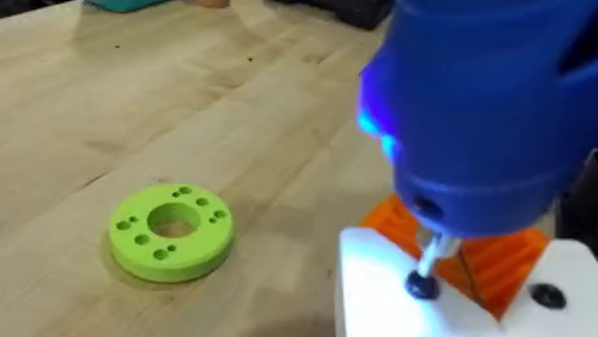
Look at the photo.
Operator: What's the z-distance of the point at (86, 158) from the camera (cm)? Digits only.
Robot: 41.2
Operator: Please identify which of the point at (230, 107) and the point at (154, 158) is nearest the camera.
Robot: point at (154, 158)
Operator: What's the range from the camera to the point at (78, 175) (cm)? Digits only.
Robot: 39.3
